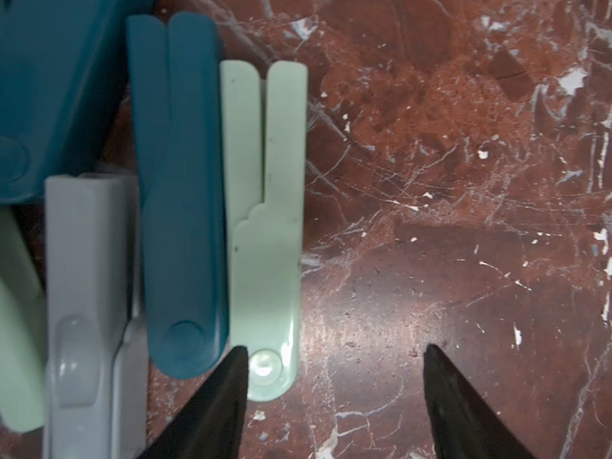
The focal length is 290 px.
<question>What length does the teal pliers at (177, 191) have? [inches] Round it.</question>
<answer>Around 6 inches long.</answer>
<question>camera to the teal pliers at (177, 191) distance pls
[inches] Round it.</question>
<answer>5 inches from the camera.</answer>
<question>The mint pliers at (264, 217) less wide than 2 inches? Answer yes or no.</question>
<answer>Yes</answer>
